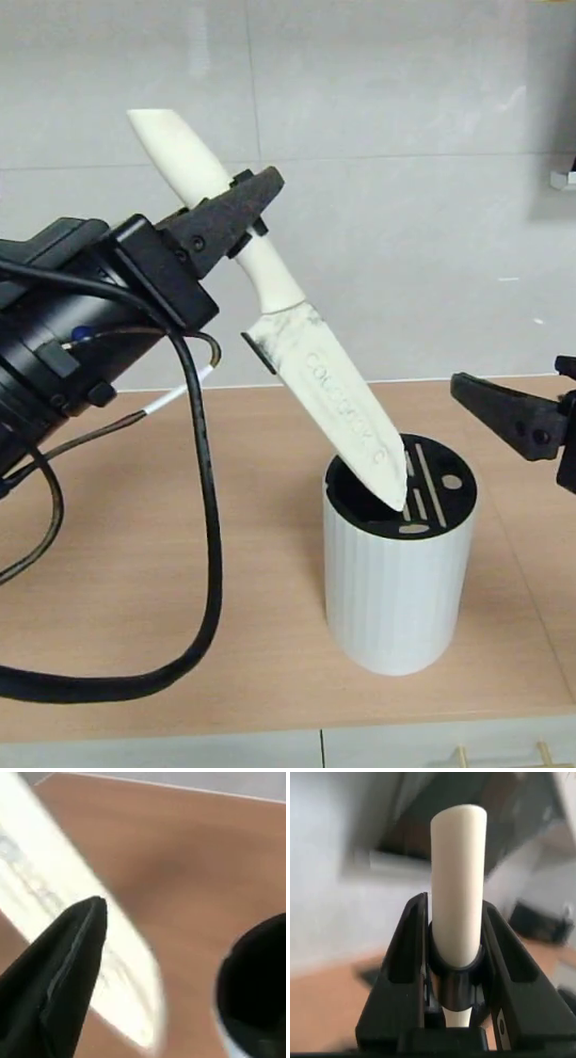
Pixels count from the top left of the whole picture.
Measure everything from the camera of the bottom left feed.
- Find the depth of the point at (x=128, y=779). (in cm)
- 104.1 cm
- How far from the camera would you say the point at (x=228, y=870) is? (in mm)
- 756 mm
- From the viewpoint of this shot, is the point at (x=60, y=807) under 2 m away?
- yes
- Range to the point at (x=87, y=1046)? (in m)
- 0.591 m
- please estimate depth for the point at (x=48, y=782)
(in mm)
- 1186 mm
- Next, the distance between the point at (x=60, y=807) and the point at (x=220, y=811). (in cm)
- 40.9 cm
